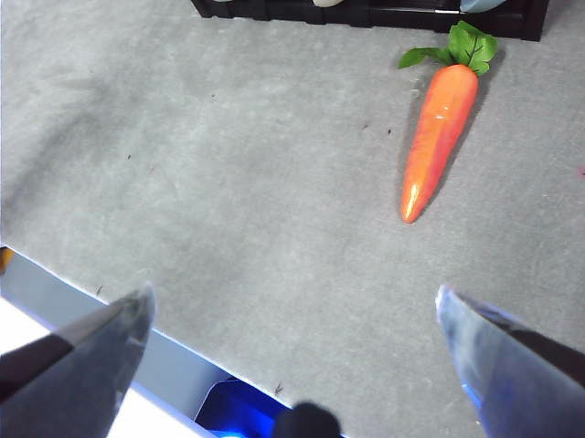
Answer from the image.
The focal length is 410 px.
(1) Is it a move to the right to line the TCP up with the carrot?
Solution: yes
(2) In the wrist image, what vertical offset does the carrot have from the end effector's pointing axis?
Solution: 8.0 cm up
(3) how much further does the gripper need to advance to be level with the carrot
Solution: approx. 27.4 cm
